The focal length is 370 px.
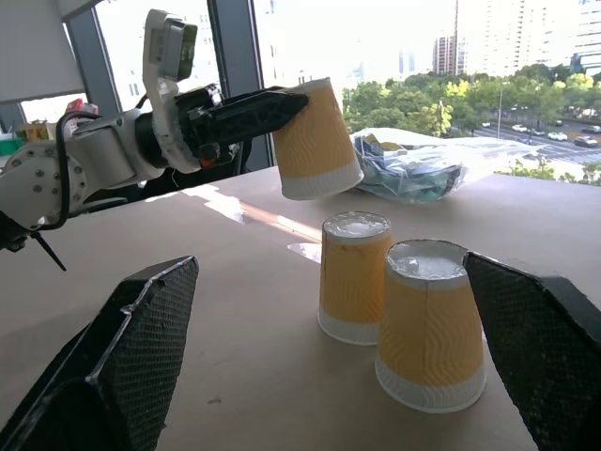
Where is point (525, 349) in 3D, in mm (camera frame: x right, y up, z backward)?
(47, -25, -75)

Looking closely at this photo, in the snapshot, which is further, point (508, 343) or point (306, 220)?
point (306, 220)

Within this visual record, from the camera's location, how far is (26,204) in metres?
0.279

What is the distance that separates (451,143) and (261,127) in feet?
1.304

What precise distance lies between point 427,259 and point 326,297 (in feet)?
0.315

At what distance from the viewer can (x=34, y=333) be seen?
1.124ft

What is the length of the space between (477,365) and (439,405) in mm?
33

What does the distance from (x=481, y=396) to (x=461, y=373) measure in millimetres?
27

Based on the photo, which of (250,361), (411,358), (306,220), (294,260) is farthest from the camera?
(306,220)

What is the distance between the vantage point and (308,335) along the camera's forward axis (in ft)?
0.979

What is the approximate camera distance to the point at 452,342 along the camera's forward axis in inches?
8.15

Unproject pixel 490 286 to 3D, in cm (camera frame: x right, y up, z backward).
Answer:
(4.7, -1.4, -8.9)

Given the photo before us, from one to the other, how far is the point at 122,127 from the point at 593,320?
315 mm

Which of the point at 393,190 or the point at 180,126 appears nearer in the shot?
the point at 180,126

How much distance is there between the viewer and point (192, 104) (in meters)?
0.287

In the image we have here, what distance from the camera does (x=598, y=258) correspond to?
344mm

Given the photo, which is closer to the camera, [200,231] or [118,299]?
[118,299]

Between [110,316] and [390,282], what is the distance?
0.184 m

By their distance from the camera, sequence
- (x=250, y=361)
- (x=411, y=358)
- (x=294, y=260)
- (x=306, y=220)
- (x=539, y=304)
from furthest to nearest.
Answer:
1. (x=306, y=220)
2. (x=294, y=260)
3. (x=250, y=361)
4. (x=411, y=358)
5. (x=539, y=304)

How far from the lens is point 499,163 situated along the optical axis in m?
0.534

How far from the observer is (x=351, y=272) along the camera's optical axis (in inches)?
10.75

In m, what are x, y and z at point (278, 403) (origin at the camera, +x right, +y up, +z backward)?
(-0.010, -0.113, -0.237)

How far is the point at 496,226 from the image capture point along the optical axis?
437 millimetres
